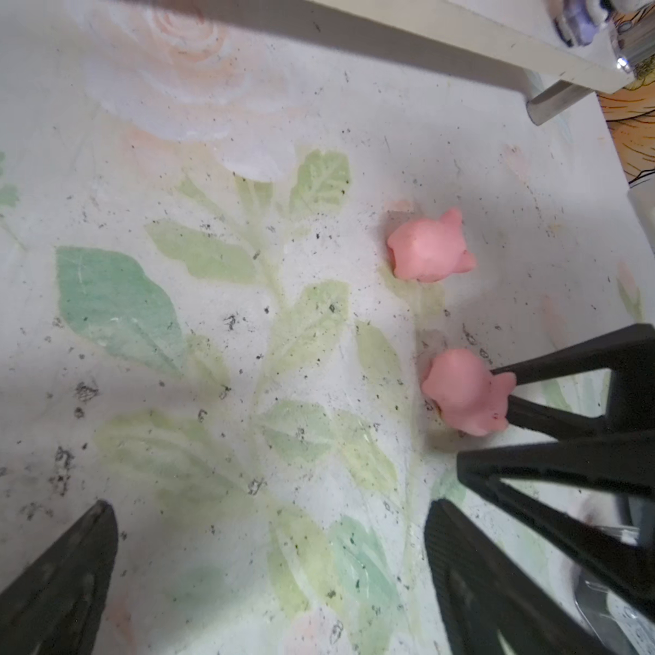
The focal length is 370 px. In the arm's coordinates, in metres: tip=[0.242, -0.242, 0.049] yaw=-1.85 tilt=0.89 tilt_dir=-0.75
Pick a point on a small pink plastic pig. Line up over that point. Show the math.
Small pink plastic pig: at (427, 244)
Spot straight below the gripper: (214, 505)
Offset right in the image ≈ 0.097 m
Offset up in the image ≈ 0.106 m
Image right, in the arm's axes = (cos(yaw), sin(yaw)) = (cos(-1.85), sin(-1.85)) = (-0.276, -0.961)
Image up, in the arm's axes = (-sin(yaw), cos(yaw)) = (0.961, -0.276)
Move = offset right · image right + offset up · image up = 0.097 · (-0.276, -0.961) + 0.106 · (0.961, -0.276) = (0.075, -0.122) m
Target = tip + move = (0.242, -0.242) + (0.075, -0.122) = (0.317, -0.364) m
Length of the move = √(0.075² + (-0.122)²) = 0.143 m
Lined up to begin with (within 0.02 m)? 0.143 ≥ 0.02, so no
